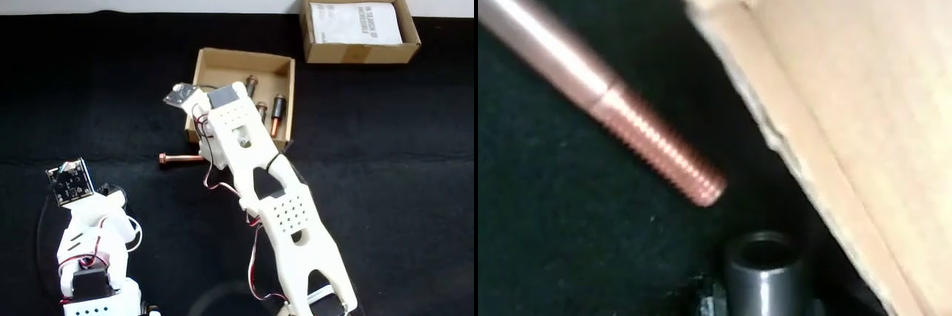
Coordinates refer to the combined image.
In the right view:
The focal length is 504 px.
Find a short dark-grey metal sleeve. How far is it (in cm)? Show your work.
Location: (765, 294)
Endpoints: (729, 315), (808, 305)
Apparent size = √((808 - 729)² + (315 - 305)²) = 80 px
Actual size ≈ 1.8 cm
Distance from the camera = focal length · actual size / apparent size = 504 · 1.8 / 80 = 11.3 cm
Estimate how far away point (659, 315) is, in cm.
10.8
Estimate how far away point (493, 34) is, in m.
0.101
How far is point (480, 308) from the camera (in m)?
0.133
